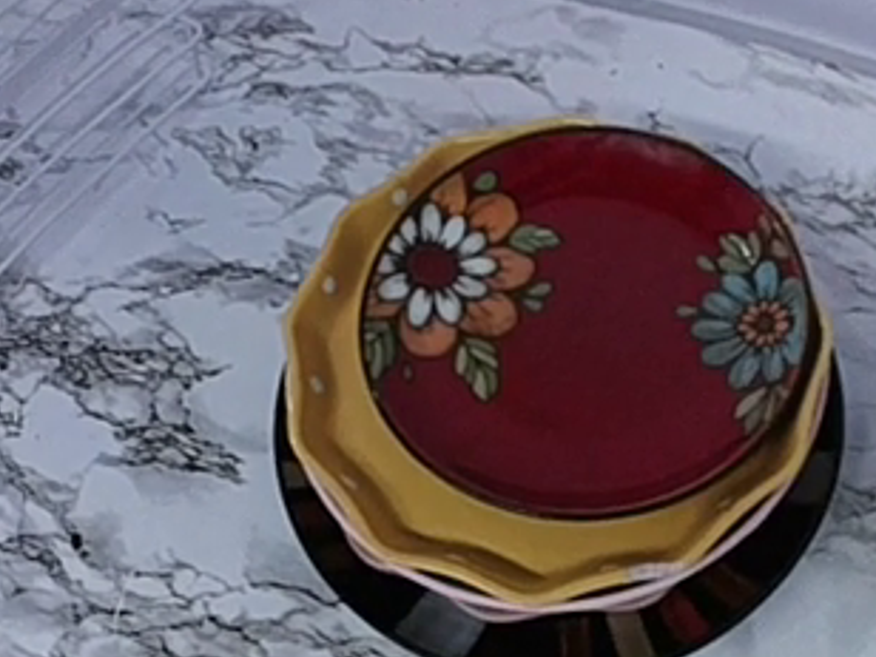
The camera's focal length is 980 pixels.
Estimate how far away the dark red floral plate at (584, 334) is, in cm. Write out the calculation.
Physical span: about 15.7 cm
Edges: (365, 321), (809, 321)
Span in pixels = 809 - 365 = 444 px
Depth = focal length * physical span / span in pixels = 980 * 15.7 / 444 = 34.7 cm
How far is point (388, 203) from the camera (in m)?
0.384
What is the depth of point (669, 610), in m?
0.331
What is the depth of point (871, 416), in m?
0.373
